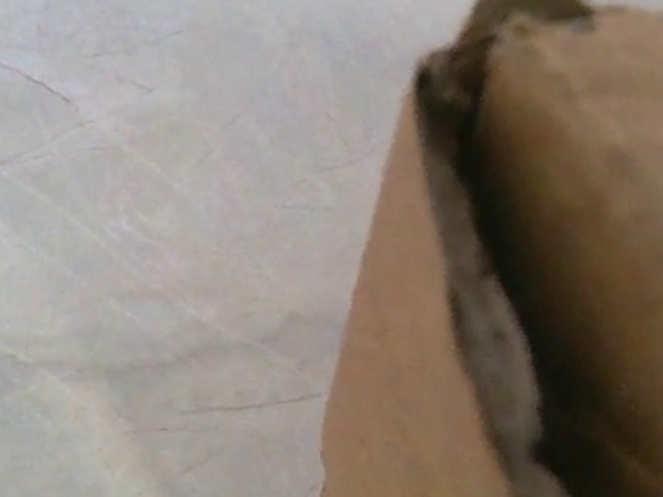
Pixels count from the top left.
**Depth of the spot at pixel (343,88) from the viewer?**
approximately 0.210 metres

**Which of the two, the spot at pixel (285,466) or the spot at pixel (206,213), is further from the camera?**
the spot at pixel (206,213)

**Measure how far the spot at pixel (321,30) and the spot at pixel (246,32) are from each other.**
approximately 0.019 metres

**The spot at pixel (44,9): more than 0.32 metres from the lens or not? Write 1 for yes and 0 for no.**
0

